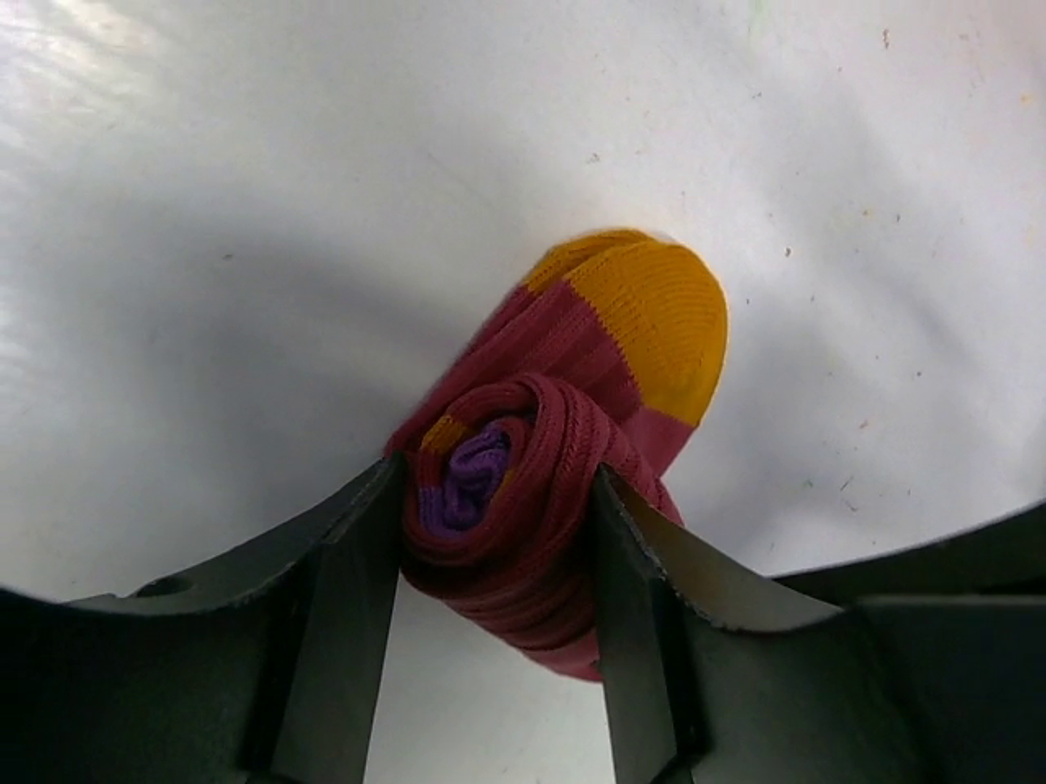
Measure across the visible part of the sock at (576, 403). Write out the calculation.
Actual size ≈ 10.5 cm
Edges: (463, 615), (663, 242)
Apparent size = √((663 - 463)² + (615 - 242)²) = 423 px
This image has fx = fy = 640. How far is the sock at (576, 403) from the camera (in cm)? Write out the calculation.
Depth = focal length × actual size / apparent size = 640 × 10.5 / 423 = 15.9 cm
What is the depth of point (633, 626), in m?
0.09
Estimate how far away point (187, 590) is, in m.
0.07
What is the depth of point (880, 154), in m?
0.22
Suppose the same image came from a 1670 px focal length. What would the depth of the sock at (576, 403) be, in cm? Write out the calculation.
Depth = focal length × actual size / apparent size = 1670 × 10.5 / 423 = 41.5 cm
